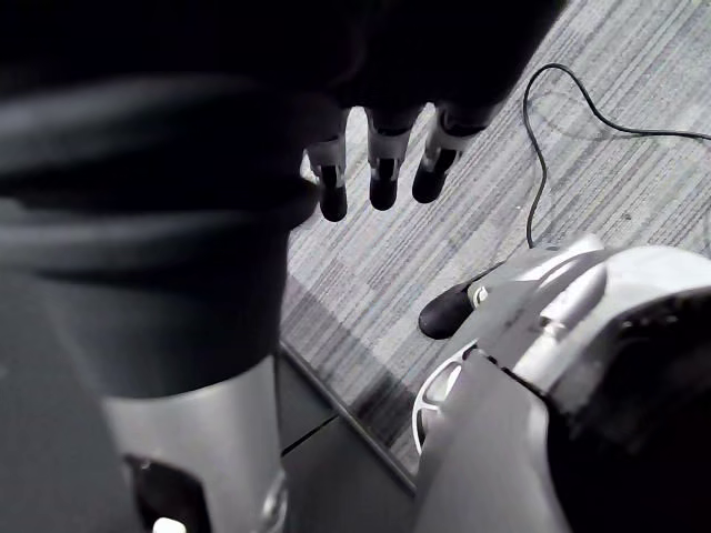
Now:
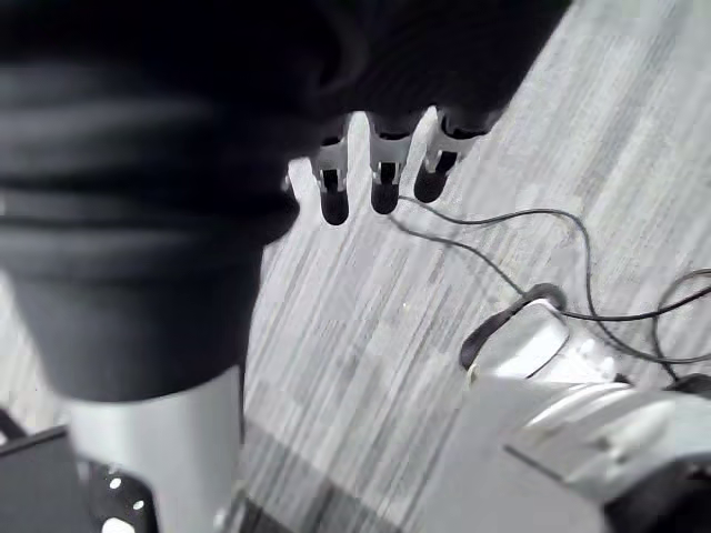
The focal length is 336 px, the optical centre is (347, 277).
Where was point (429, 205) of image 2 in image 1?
[564, 130]
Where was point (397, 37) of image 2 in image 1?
on the gripper
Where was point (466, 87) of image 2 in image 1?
on the gripper
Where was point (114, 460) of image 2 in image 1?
on the gripper
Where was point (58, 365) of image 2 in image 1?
on the gripper
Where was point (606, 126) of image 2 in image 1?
out of view
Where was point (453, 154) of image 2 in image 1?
on the gripper
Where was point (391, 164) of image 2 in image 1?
on the gripper
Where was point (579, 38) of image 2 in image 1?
out of view
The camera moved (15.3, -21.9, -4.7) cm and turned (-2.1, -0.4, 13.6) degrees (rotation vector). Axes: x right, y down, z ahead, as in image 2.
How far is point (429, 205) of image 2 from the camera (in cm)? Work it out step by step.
Same point in image 1: (564, 130)
Lens distortion: small
With the camera's turn undone = (564, 130) rotated by (2.1, 0.4, -13.6) degrees = (528, 66)
Disparity in y = 66 - 205 = -139 px
Pixels from centre = 66 - 277 = -211 px
Depth = (focal length * move down - pixels from centre * move ahead) / disparity = (336 * (-21.9) - (-211) * (-4.7)) / (-139) = (-7358.4 - 991.7) / (-139) = -8350.1 / (-139) = 60.1 cm
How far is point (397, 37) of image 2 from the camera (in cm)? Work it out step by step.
Same point in image 1: it moves with the camera, so can't triangulate
Estimated depth ~ 6.1 cm
